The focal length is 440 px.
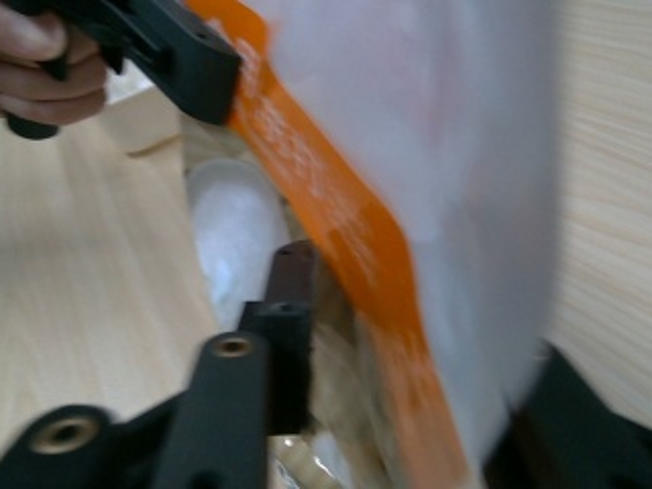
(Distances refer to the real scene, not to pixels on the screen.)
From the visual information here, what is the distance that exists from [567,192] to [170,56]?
20.6cm

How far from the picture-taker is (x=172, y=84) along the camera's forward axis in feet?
0.432

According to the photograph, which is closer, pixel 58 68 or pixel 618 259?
pixel 58 68

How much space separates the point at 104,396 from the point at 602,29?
0.418 metres

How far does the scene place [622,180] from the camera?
23.5cm

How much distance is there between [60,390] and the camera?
213 mm

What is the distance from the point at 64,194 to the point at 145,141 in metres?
0.075

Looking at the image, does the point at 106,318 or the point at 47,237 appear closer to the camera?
the point at 106,318

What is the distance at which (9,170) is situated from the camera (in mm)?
382

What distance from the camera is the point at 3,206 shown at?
0.342 meters

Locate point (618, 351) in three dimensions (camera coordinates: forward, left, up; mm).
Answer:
(176, -114, -42)

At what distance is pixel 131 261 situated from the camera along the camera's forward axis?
0.875 feet

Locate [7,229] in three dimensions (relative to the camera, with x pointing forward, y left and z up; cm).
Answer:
(31.9, 23.7, 1.1)

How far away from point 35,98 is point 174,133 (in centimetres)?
16.4

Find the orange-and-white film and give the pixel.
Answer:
(369, 245)

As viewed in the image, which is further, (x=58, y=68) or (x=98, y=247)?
(x=98, y=247)

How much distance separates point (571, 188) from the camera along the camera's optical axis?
0.238 m

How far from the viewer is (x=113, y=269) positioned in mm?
265
